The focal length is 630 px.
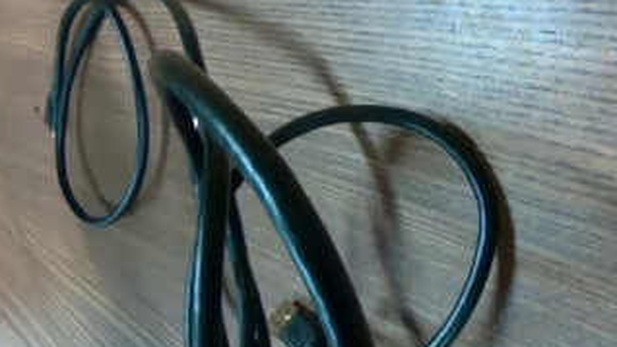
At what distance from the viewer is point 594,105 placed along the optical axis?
158mm

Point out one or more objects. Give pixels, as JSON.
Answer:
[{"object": "cables", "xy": [309, 245]}]

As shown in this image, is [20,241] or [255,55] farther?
[20,241]

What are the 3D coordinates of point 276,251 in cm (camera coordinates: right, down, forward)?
(-1.3, 3.3, 26.5)

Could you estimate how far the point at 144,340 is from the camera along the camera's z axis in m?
0.36

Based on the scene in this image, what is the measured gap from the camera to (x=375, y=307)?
223 mm

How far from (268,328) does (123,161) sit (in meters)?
0.15

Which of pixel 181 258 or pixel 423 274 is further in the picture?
pixel 181 258

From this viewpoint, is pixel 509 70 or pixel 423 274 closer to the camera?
pixel 509 70

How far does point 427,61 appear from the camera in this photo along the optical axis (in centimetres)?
19.8

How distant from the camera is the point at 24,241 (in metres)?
0.51

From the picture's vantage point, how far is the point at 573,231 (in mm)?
164

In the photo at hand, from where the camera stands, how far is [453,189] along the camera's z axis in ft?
0.64

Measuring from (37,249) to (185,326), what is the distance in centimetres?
21.2

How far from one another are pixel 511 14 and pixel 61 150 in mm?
328

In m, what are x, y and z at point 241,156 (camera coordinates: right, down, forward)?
(-0.009, -0.002, 0.089)

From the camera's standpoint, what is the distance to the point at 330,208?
23.7 centimetres

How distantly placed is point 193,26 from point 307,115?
0.09 metres
